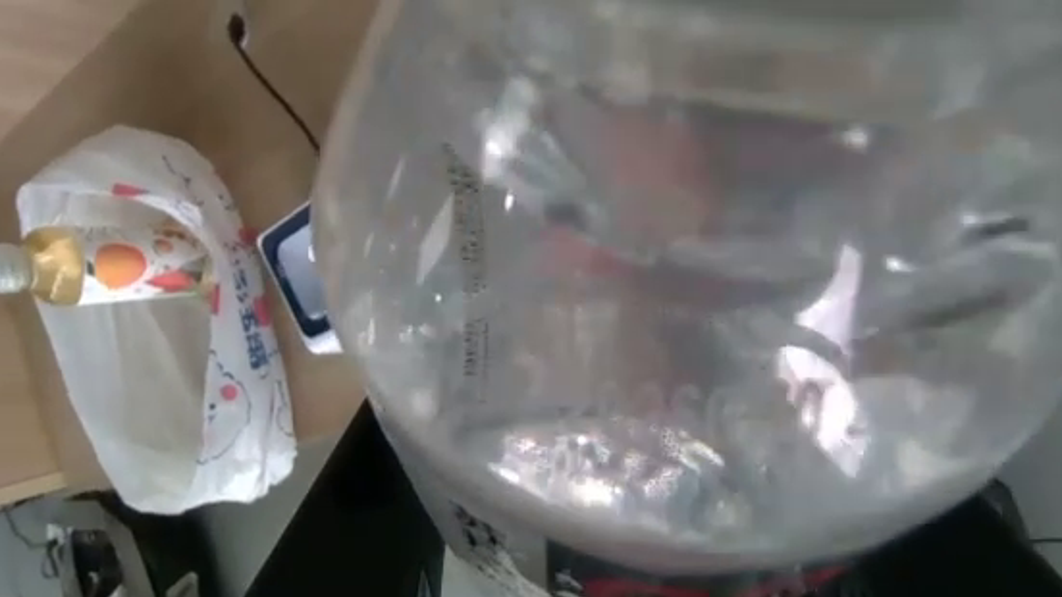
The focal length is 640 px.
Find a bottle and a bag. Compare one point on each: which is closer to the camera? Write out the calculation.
Bottle: pixel (85, 266), depth ≈ 52.6 cm
Bag: pixel (172, 366), depth ≈ 65.5 cm
Comparison: 52.6 < 65.5
Answer: bottle
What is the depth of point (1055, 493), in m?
0.929
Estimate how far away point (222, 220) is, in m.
0.553
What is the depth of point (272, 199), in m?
0.605
